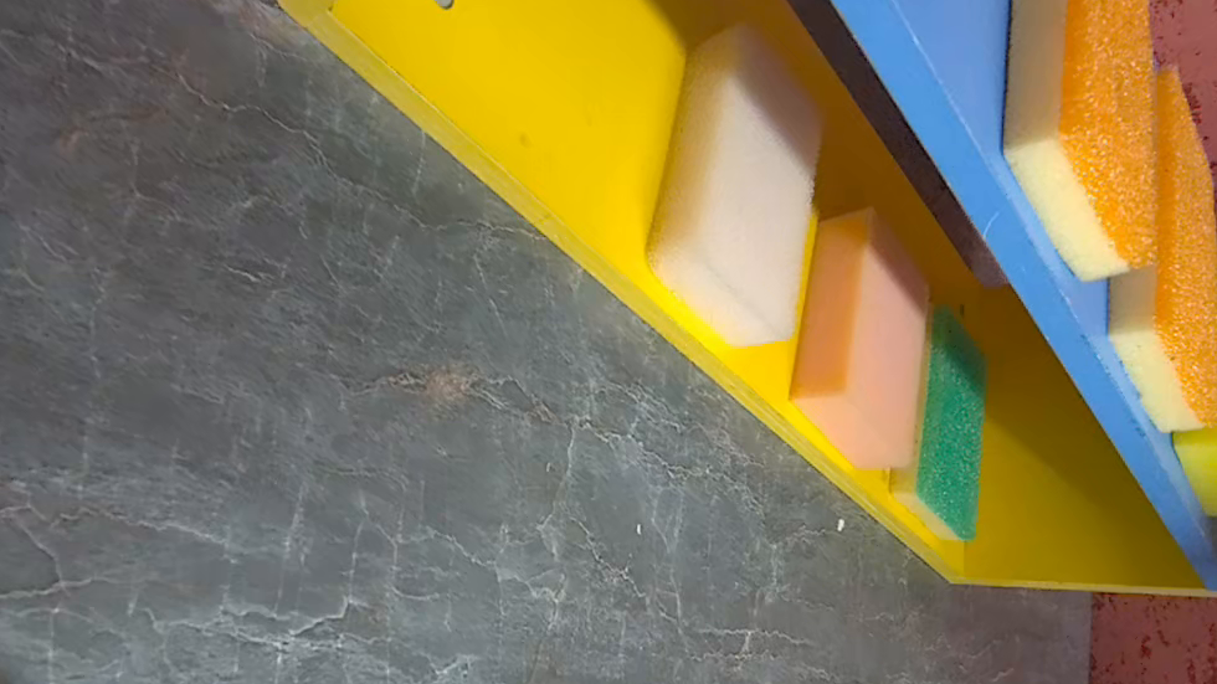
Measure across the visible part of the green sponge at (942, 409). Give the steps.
Actual size ~ 12.3 cm
Opposite edges: (931, 532), (952, 312)
Apparent size = sqrt((952 - 931)**2 + (532 - 312)**2) = 221 px
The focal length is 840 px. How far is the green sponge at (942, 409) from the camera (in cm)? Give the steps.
Distance from the camera = focal length * actual size / apparent size = 840 * 12.3 / 221 = 46.8 cm
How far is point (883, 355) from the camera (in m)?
0.41
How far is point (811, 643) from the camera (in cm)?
42.2
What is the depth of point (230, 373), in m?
0.23
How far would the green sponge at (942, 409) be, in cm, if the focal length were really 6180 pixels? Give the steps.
Distance from the camera = focal length * actual size / apparent size = 6180 * 12.3 / 221 = 344.0 cm
